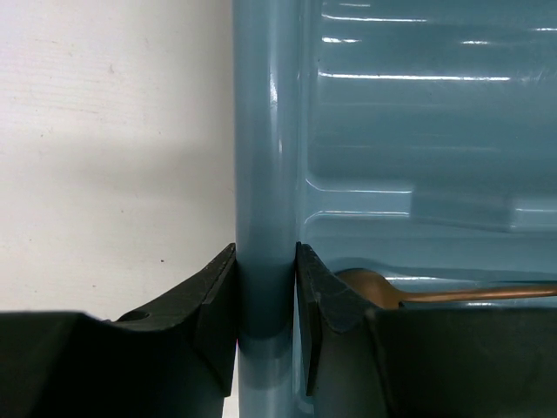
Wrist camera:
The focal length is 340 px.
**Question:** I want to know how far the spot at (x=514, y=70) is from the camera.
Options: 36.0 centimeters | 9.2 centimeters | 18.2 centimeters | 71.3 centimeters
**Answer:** 18.2 centimeters

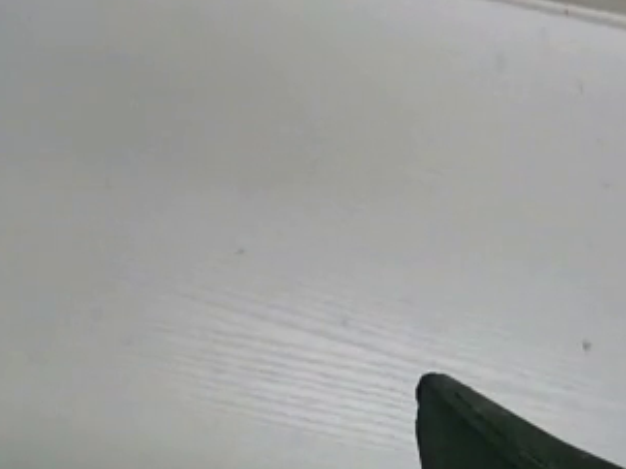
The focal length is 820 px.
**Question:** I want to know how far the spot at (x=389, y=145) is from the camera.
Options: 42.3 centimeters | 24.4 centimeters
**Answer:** 42.3 centimeters

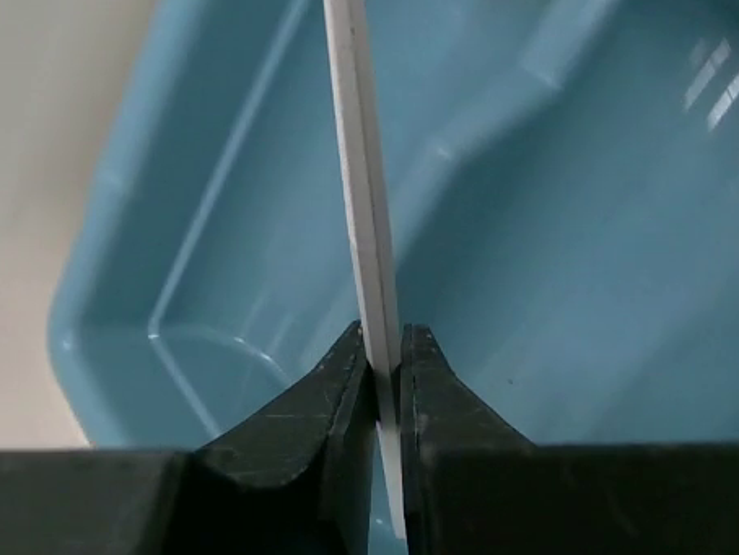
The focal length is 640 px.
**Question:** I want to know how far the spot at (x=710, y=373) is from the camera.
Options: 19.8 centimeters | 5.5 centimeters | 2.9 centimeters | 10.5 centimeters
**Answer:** 19.8 centimeters

